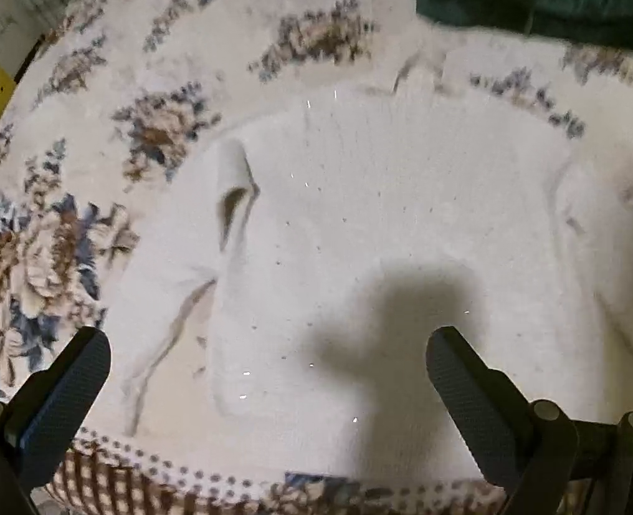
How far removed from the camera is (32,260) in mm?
508

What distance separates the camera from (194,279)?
0.46m

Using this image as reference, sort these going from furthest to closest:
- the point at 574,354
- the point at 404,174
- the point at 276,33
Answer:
the point at 276,33 → the point at 404,174 → the point at 574,354

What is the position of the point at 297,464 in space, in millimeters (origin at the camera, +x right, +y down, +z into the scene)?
(-13, 225, 371)

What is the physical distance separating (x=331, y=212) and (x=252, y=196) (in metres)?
0.11

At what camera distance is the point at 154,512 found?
0.36 meters

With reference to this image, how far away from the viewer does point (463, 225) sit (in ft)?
1.44

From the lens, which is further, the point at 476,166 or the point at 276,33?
the point at 276,33

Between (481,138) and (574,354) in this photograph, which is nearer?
(574,354)

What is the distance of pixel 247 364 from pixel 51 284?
0.35m

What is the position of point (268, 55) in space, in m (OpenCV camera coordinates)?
(-0.077, -0.357, 0.605)

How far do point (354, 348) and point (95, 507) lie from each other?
40.7cm

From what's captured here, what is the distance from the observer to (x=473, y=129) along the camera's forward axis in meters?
0.48

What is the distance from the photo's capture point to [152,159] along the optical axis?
0.55 metres

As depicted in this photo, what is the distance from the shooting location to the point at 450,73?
1.724 feet

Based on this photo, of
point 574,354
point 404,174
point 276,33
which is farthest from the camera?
point 276,33

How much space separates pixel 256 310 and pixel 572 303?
386 millimetres

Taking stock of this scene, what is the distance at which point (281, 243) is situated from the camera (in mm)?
468

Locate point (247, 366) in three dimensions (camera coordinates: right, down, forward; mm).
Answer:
(-75, 125, 416)

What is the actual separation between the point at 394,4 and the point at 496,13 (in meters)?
0.21

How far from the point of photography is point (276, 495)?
36.0 centimetres

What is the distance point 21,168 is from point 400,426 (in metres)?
0.81
